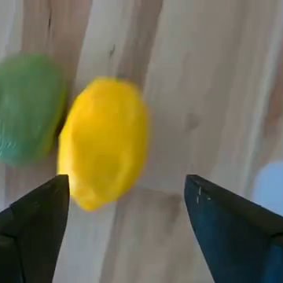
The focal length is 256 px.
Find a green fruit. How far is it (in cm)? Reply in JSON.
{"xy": [21, 106], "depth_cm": 12.0}
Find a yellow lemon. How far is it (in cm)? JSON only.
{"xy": [104, 141], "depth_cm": 12.3}
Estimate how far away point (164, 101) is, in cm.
16.4
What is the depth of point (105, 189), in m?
0.12
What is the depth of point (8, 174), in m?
0.15
